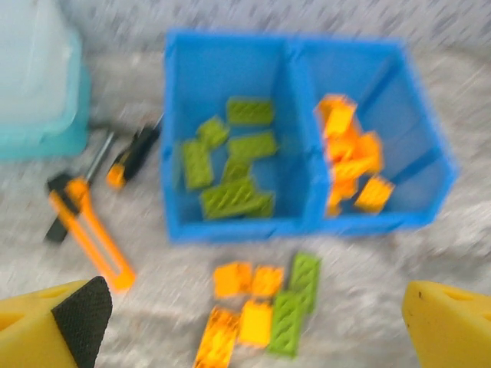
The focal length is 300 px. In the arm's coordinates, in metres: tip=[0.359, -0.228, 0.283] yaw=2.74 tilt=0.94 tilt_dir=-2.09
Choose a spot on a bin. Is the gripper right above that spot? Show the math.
Bin: at (229, 228)
Going straight down, the gripper lands at: (217, 327)
Offset right in the picture ≈ 0.006 m
Offset up in the picture ≈ 0.093 m
Picture right, in the arm's axes = (cos(yaw), sin(yaw)) = (cos(2.74), sin(2.74)) = (-0.920, 0.391)
Picture up, in the arm's axes = (-sin(yaw), cos(yaw)) = (-0.391, -0.920)
Move = offset right × picture right + offset up × picture up = 0.006 × (-0.920, 0.391) + 0.093 × (-0.391, -0.920) = (-0.042, -0.083) m
Goal = tip + move = (0.359, -0.228) + (-0.042, -0.083) = (0.317, -0.311) m
Length of the move = √((-0.042)² + (-0.083)²) = 0.093 m
Lined up (within 0.02 m)? 0.093 ≥ 0.02, so no
